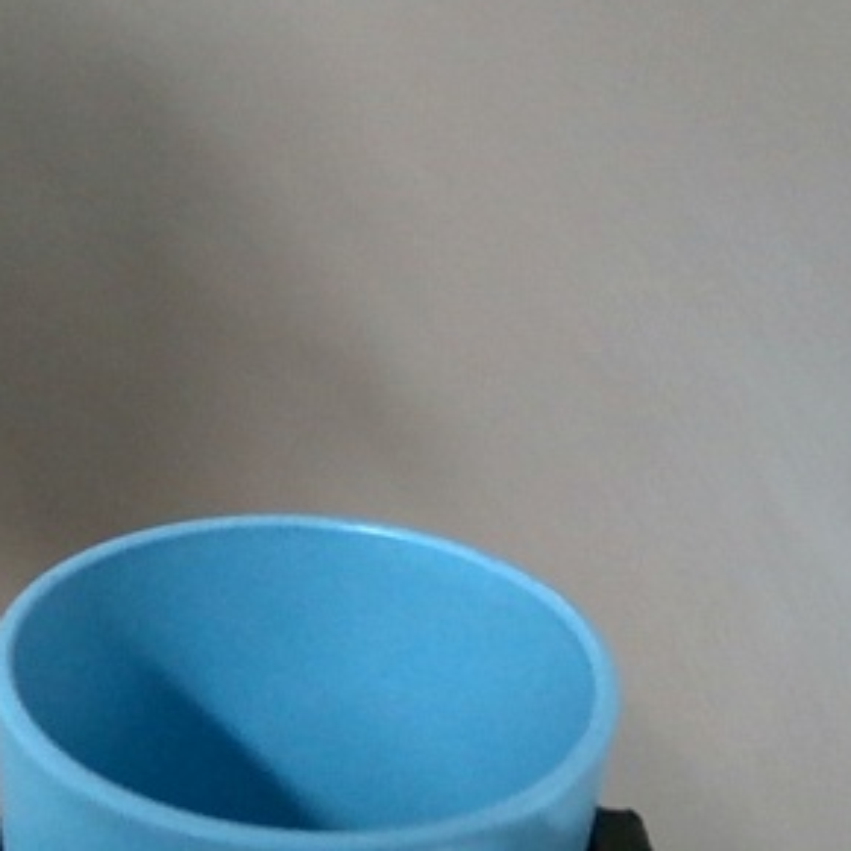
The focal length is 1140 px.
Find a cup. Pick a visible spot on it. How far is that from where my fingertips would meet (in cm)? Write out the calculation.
Where the fingertips would meet: pixel (299, 849), depth ≈ 16.4 cm
Cup: pixel (297, 746), depth ≈ 18.6 cm
Ahead = object depth − fingertip depth = 18.6 − 16.4 = 2.2 cm
Right of the fingertips ≈ -0.2 cm
Down from the fingertips ≈ -0.9 cm
Straight-line distance = √(ahead² + right² + down²) = √(2.2² + (-0.2)² + (-0.9)²) = 2.4 cm
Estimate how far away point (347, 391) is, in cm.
32.1
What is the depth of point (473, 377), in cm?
31.7
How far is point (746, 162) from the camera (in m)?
0.301
